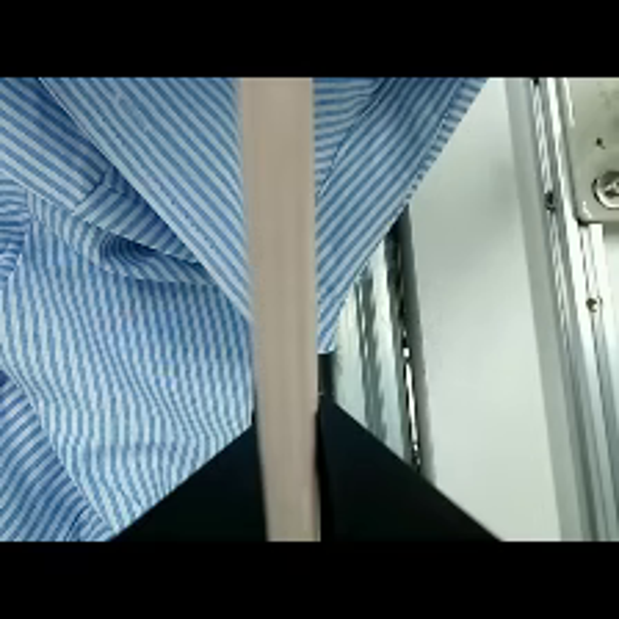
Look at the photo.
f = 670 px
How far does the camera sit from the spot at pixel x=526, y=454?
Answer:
315 mm
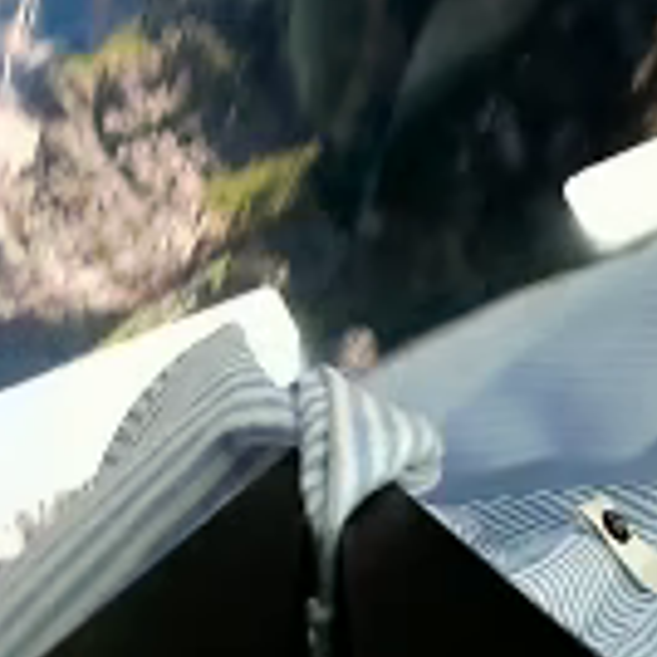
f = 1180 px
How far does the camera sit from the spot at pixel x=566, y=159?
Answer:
854 mm
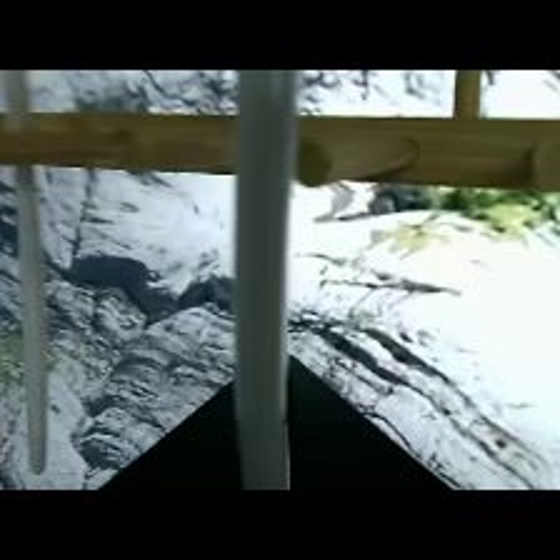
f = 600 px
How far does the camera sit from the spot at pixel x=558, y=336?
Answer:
201 mm
